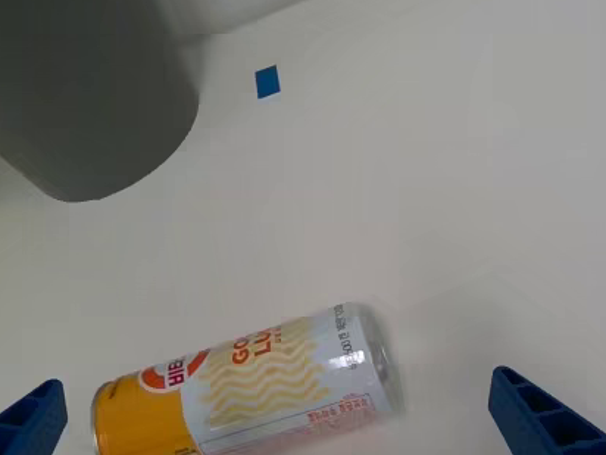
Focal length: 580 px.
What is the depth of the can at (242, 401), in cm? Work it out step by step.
Real size: about 5.1 cm
Edge pixels: (224, 344), (260, 454)
Apparent size = sqrt((260 - 224)^2 + (454 - 344)^2) = 116 px
Depth = focal length * real size / apparent size = 580 * 5.1 / 116 = 25.5 cm
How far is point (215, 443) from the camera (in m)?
0.249
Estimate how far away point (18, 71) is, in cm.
34.9
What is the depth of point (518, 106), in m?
0.363
